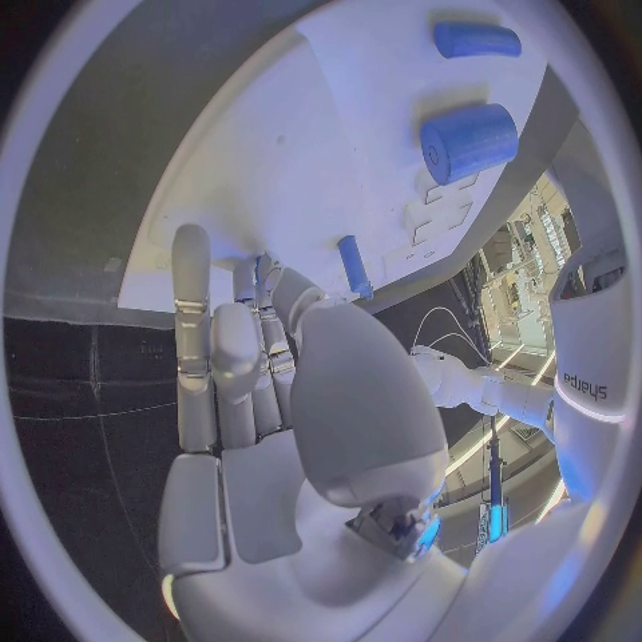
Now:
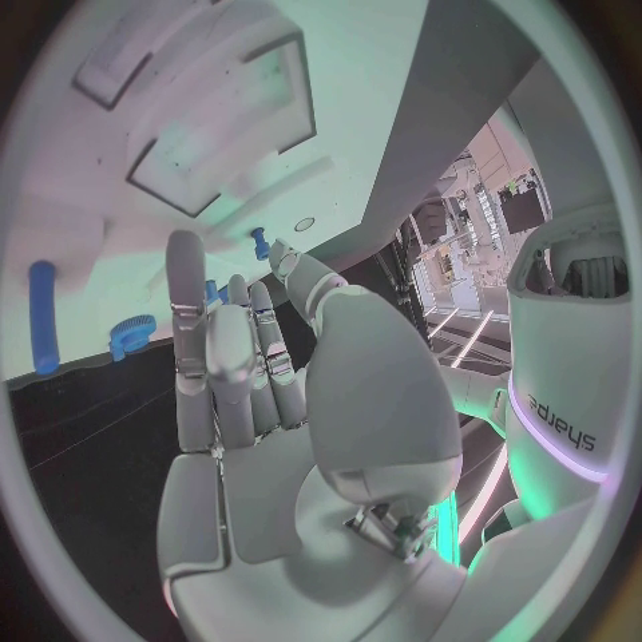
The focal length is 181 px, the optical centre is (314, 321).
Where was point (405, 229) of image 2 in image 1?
[476, 257]
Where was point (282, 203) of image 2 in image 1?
[426, 242]
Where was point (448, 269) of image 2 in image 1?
[515, 299]
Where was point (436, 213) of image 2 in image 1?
[503, 239]
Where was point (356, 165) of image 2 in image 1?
[460, 224]
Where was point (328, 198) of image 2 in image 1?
[442, 240]
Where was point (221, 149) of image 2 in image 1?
[436, 224]
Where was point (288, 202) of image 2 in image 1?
[427, 242]
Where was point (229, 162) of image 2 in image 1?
[434, 229]
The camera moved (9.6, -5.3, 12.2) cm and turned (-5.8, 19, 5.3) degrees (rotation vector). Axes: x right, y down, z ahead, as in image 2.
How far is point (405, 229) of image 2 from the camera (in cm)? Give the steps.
Same point in image 1: (476, 257)
Lens distortion: too large to triangulate
Depth ≈ 58.8 cm
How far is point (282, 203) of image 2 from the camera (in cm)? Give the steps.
Same point in image 1: (426, 242)
Lens distortion: too large to triangulate
Depth ≈ 12.9 cm
